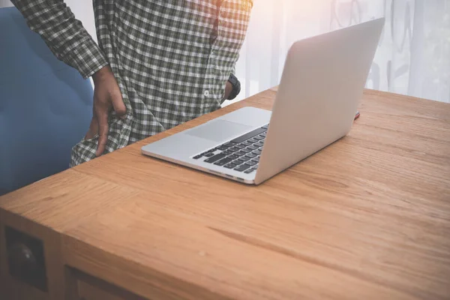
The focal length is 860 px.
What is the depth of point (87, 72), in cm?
162.1
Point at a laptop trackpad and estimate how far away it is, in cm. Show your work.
Pixel: (219, 130)
Opposite edges: (185, 133), (251, 127)
Size in pixels = √((251 - 185)² + (133 - 127)²) = 66 px
Actual size ≈ 11.1 cm
Distance = focal length · actual size / size in pixels = 860 · 11.1 / 66 = 144.6 cm
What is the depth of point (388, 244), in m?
1.140
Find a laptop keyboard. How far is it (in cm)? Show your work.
Pixel: (238, 152)
Opposite edges: (195, 159), (263, 143)
Size in pixels = √((263 - 195)² + (159 - 143)²) = 70 px
Actual size ≈ 10.9 cm
Distance = focal length · actual size / size in pixels = 860 · 10.9 / 70 = 133.9 cm
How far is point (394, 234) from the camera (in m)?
1.163
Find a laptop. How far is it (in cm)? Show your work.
Pixel: (290, 117)
Opposite edges: (198, 169), (382, 27)
Size in pixels = √((382 - 198)² + (169 - 27)²) = 232 px
Actual size ≈ 36.0 cm
Distance = focal length · actual size / size in pixels = 860 · 36.0 / 232 = 133.4 cm
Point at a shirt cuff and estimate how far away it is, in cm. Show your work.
Pixel: (87, 58)
Opposite edges: (73, 47), (100, 68)
Size in pixels = √((100 - 73)² + (68 - 47)²) = 34 px
Actual size ≈ 6.4 cm
Distance = focal length · actual size / size in pixels = 860 · 6.4 / 34 = 161.9 cm
